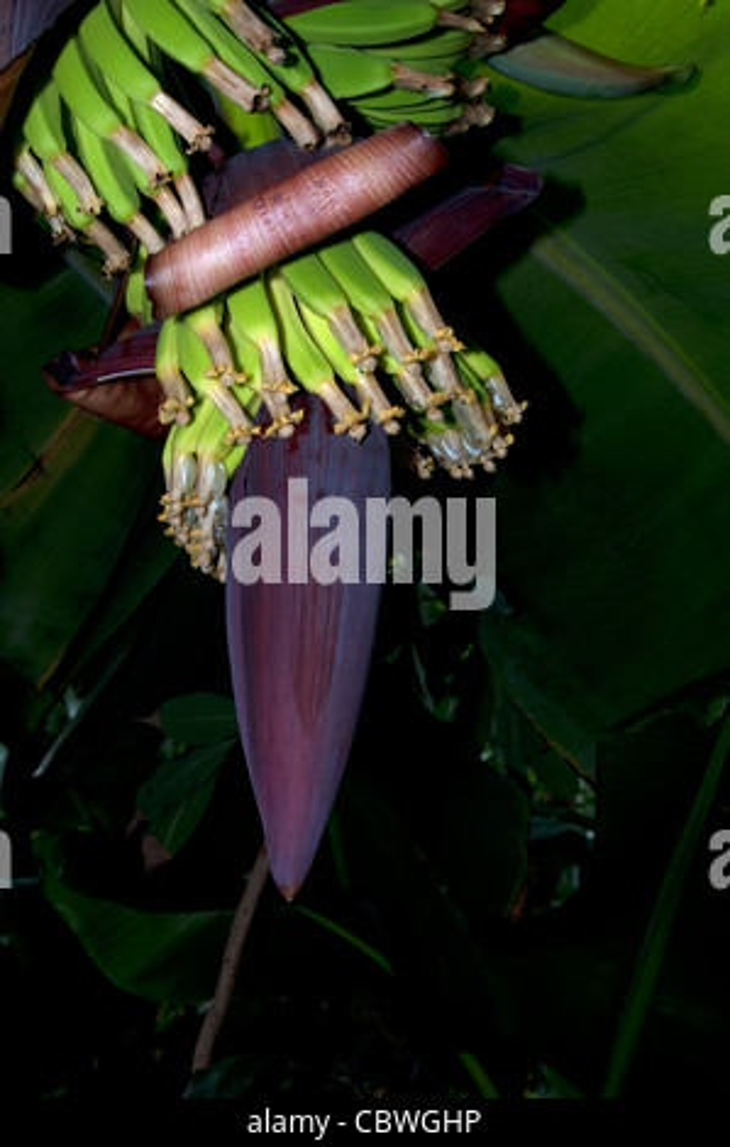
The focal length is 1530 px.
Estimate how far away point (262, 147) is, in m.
0.908
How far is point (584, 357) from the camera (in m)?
1.196
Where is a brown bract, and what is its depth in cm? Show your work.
Position in the image: (291, 215)
Endpoints: (147, 294), (435, 140)
Apparent span = sqrt((435 - 147)**2 + (294 - 140)**2) = 327 px
Physical span ~ 17.8 cm
Depth = focal length * physical span / apparent span = 1530 * 17.8 / 327 = 83.3 cm
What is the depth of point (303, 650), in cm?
88.1
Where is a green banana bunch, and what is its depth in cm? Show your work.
Position in the image: (198, 486)
Endpoints: (198, 567), (206, 399)
Apparent span = sqrt((206 - 198)**2 + (567 - 399)**2) = 168 px
Physical span ~ 10.4 cm
Depth = focal length * physical span / apparent span = 1530 * 10.4 / 168 = 94.7 cm
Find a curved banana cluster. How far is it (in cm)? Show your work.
Position in the image: (323, 355)
Endpoints: (162, 418), (479, 350)
Apparent span = sqrt((479 - 162)**2 + (418 - 350)**2) = 324 px
Physical span ~ 19.5 cm
Depth = focal length * physical span / apparent span = 1530 * 19.5 / 324 = 92.1 cm
